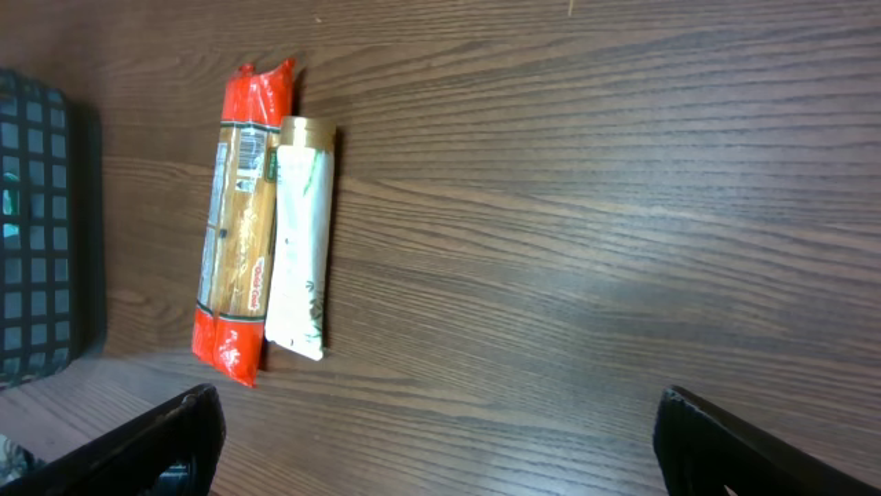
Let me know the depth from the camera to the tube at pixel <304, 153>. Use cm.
I'd estimate 37.9 cm.
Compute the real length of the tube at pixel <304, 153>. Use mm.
It measures roughly 211 mm.
